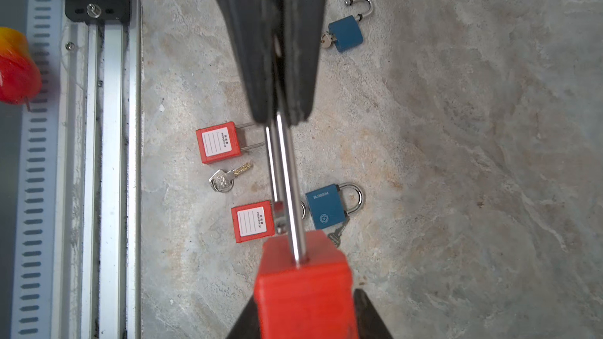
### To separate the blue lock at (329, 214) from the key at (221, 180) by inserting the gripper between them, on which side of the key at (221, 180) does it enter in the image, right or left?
Right.

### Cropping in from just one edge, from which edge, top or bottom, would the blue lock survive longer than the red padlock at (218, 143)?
Top.

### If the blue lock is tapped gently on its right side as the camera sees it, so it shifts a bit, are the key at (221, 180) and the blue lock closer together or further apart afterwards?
Closer together.

